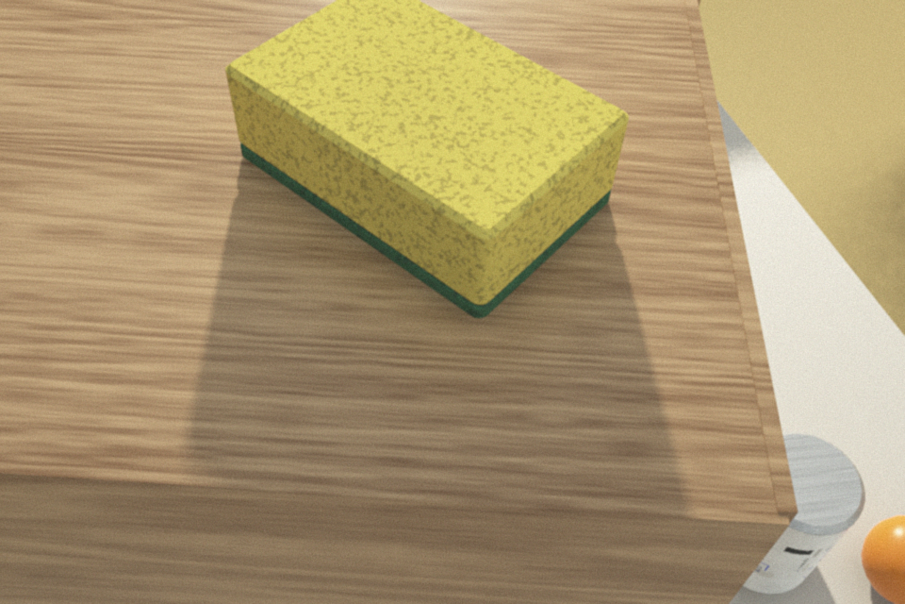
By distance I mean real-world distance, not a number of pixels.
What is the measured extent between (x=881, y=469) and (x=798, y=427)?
0.069 metres

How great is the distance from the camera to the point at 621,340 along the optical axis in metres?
0.277

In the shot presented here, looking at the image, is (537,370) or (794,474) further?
(794,474)

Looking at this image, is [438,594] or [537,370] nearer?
[537,370]

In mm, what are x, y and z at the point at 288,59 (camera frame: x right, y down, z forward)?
(-53, -78, 294)

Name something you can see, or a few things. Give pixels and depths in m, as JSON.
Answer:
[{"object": "sponge", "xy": [428, 142], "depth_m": 0.271}]

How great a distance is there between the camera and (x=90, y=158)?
0.318 metres

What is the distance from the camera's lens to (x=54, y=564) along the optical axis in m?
0.293

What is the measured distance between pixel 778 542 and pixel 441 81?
432mm

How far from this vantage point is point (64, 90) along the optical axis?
1.117 feet

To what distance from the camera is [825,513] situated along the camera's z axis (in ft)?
1.876

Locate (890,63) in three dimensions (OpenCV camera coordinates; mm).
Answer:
(1115, -606, 2304)

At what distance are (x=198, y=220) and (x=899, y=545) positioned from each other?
1.773 feet

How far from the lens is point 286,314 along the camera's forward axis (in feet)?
0.915

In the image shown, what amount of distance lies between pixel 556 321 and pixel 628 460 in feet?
0.166

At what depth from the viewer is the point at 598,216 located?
309 millimetres

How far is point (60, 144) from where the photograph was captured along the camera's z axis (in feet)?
1.056
